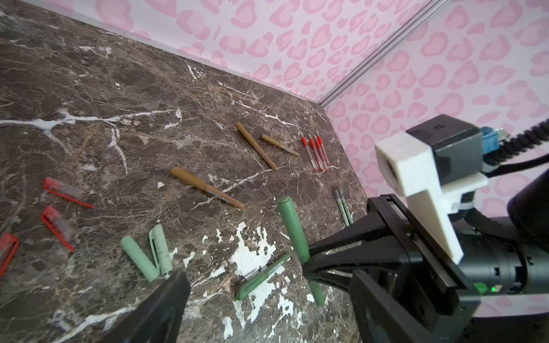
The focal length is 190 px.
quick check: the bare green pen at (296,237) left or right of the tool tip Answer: right
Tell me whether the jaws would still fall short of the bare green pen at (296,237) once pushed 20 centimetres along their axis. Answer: no
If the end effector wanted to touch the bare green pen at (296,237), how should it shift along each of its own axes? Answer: right 2.7 centimetres, down 3.4 centimetres, forward 6.2 centimetres
